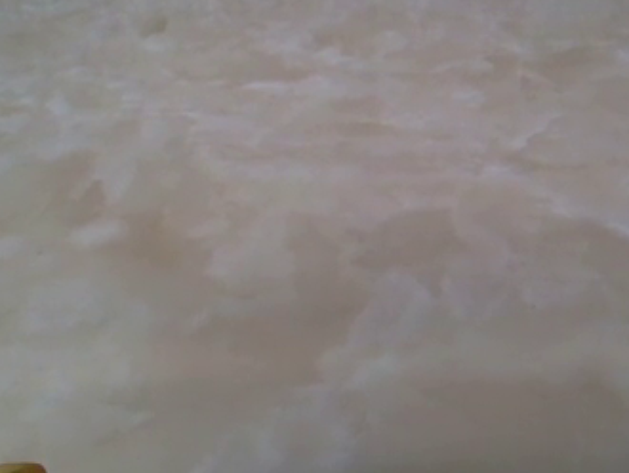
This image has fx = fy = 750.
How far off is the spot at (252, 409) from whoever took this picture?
around 209 millimetres
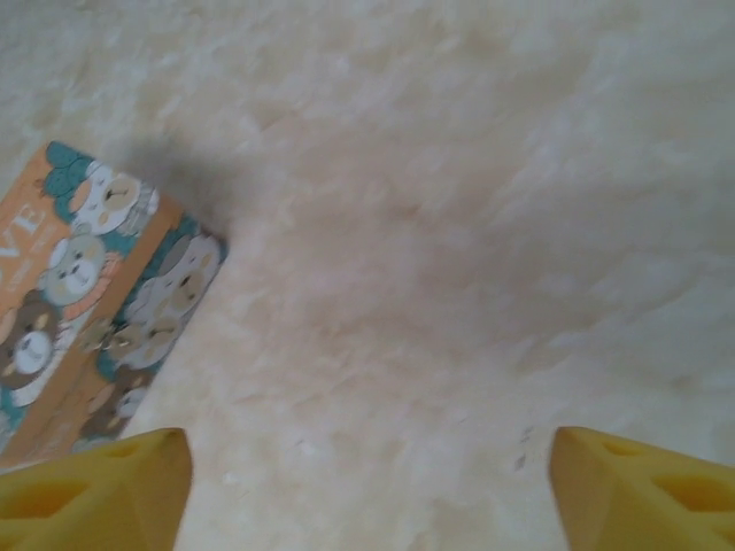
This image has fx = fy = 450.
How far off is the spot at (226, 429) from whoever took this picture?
around 274 millimetres
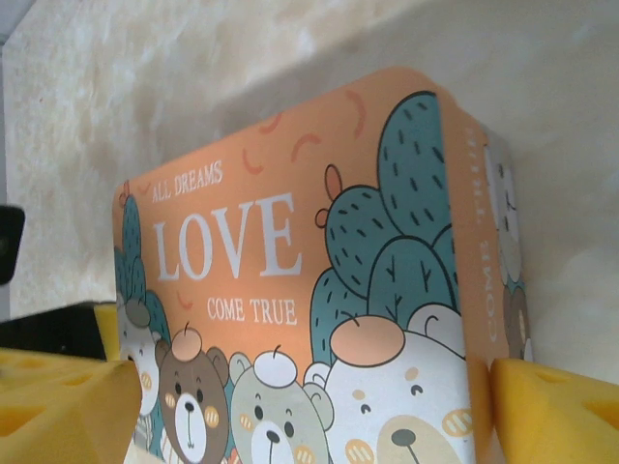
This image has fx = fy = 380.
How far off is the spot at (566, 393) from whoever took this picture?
around 72 millimetres
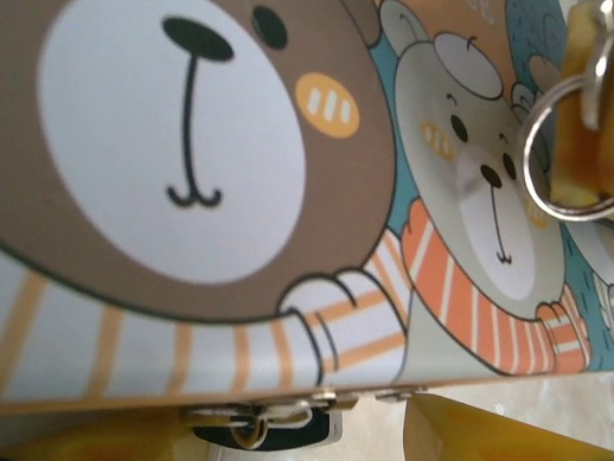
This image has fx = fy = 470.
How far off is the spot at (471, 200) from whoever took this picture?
around 61 millimetres
